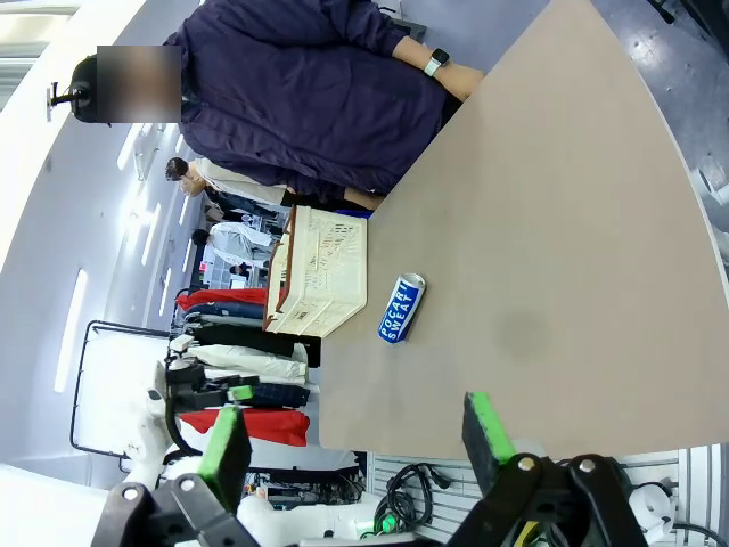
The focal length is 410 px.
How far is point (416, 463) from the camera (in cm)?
92.5
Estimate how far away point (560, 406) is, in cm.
40.7
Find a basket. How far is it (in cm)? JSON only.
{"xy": [317, 278], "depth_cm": 99.0}
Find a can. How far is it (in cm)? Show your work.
Position in the image: (408, 290)
Edges: (388, 341), (415, 274)
Size in the image = sqrt((415 - 388)^2 + (341 - 274)^2) = 72 px
Physical size ≈ 13.7 cm
Distance = focal length * physical size / size in the image = 410 * 13.7 / 72 = 78.0 cm
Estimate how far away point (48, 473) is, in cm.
233.9
